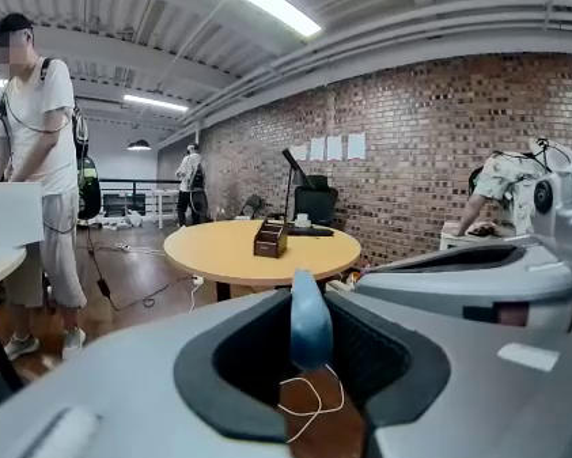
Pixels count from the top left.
If you measured straight from the surface at (196, 233) to the surface at (185, 144) with a ruler, what would you get?
Answer: Straight-line distance, the surface at (196, 233) to the surface at (185, 144): 488.5 centimetres.
How far off is the surface at (185, 144) from whoever took this picture?
Answer: The estimated depth of the surface at (185, 144) from the camera is 490.3 centimetres.
How far back from the surface at (254, 248) is the surface at (333, 79) along the optical axis?
Answer: With the surface at (254, 248) set to zero depth, the surface at (333, 79) sits at 131.8 centimetres.
What distance separates the surface at (242, 74) from the camera?
Answer: Relative to the camera, the surface at (242, 74) sits at a depth of 308.9 centimetres.
Need the closer of the surface at (372, 273) and the surface at (416, 299) to the camera.
Answer: Out of the surface at (372, 273) and the surface at (416, 299), closest to the camera is the surface at (416, 299).
Guess how far the surface at (196, 233) is from the lens.
Answer: In camera coordinates, the surface at (196, 233) has a depth of 113.7 centimetres.
